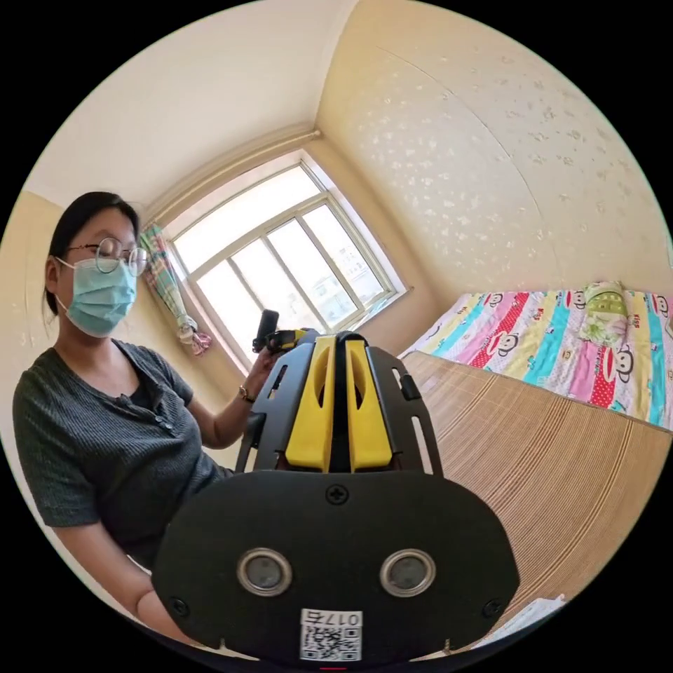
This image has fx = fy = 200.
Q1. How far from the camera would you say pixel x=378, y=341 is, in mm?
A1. It's 1872 mm away.

